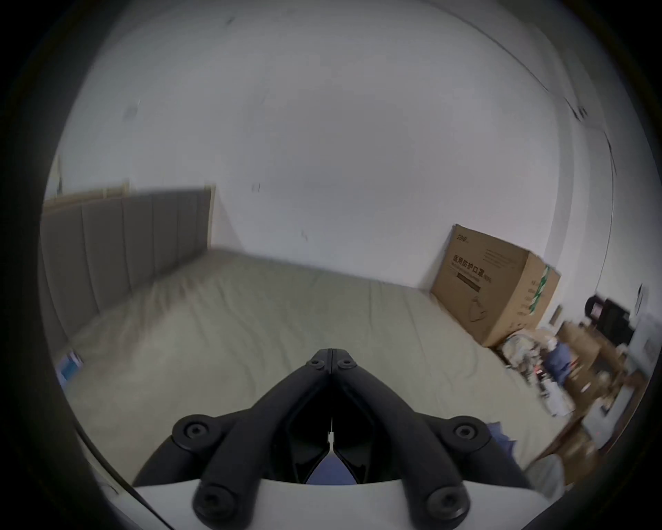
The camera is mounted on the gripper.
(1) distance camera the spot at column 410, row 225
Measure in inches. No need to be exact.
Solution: 44 in
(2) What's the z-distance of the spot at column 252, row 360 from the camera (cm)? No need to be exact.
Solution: 42 cm
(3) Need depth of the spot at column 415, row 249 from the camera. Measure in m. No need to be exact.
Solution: 1.17 m
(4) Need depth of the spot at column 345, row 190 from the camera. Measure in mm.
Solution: 1032 mm
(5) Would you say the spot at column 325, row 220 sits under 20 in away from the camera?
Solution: No
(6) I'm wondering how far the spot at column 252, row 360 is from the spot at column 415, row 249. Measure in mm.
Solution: 1094 mm
